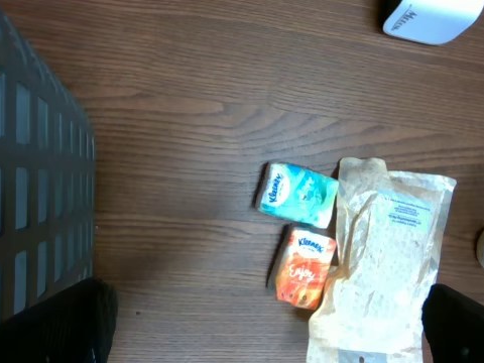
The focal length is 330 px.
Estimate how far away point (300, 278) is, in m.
0.332
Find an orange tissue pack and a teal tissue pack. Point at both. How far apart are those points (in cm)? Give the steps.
Orange tissue pack: at (299, 271), depth ~ 33.2 cm
Teal tissue pack: at (297, 193), depth ~ 32.8 cm
Difference across the image ~ 8.0 cm
Depth difference = 33.2 - 32.8 = 0.4 cm
Straight-line distance = sqrt(difference across the image**2 + depth difference**2) = sqrt(8.0**2 + 0.4**2) = 8.0 cm
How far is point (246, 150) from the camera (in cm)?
34.6
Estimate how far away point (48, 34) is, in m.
0.308
